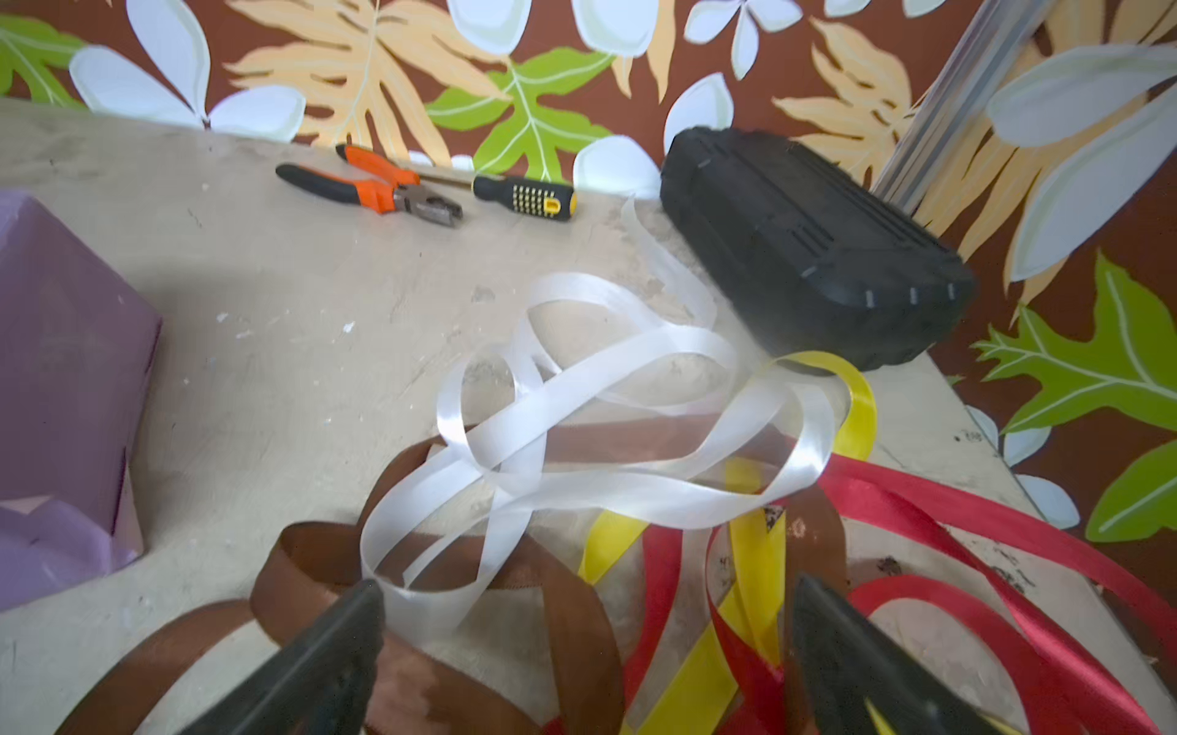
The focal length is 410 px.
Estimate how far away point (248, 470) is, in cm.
18.8
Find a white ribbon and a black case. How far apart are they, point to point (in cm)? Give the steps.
White ribbon: pixel (647, 491), depth ≈ 19.5 cm
Black case: pixel (835, 277), depth ≈ 24.2 cm
Offset across the image ≈ 15.7 cm
Depth offset = 24.2 - 19.5 = 4.7 cm
Straight-line distance = sqrt(offset across the image^2 + depth offset^2) = sqrt(15.7^2 + 4.7^2) = 16.4 cm
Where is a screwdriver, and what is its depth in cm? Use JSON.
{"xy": [533, 197], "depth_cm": 35.3}
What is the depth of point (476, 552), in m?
0.175
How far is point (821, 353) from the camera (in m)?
0.251
